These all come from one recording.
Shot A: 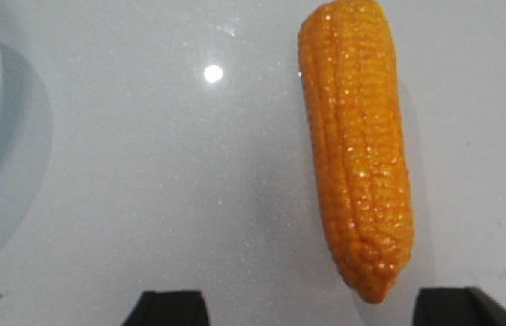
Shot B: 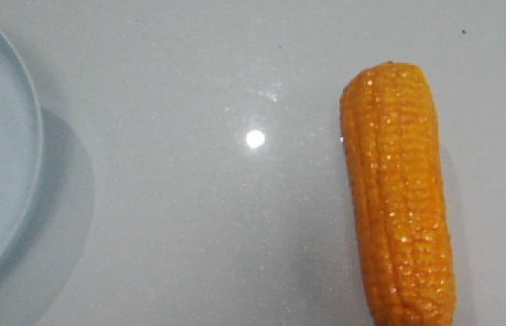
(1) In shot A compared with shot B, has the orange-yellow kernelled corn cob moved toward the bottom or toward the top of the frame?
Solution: toward the top
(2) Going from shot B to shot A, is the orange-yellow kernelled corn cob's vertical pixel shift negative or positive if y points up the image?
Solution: positive
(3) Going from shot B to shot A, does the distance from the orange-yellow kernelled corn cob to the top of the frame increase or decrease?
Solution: decrease
